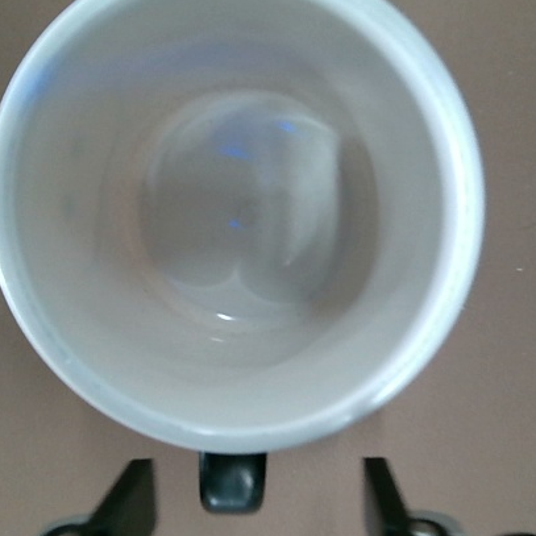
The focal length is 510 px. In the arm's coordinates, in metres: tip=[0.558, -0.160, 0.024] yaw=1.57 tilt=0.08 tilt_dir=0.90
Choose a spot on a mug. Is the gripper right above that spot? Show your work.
Mug: pixel (231, 211)
Spot straight below the gripper: (258, 439)
Offset right in the image ≈ -0.007 m
Offset up in the image ≈ 0.085 m
Image right, in the arm's axes = (cos(yaw), sin(yaw)) = (cos(1.57), sin(1.57)) = (0.001, 1.000)
Image up, in the arm's axes = (-sin(yaw), cos(yaw)) = (-1.000, 0.001)
Move = offset right × image right + offset up × image up = -0.007 × (0.001, 1.000) + 0.085 × (-1.000, 0.001) = (-0.085, -0.007) m
New position = tip + move = (0.558, -0.160) + (-0.085, -0.007) = (0.473, -0.167) m
Distance to move = √((-0.085)² + (-0.007)²) = 0.085 m
Lined up (within 0.02 m)? 0.085 ≥ 0.02, so no
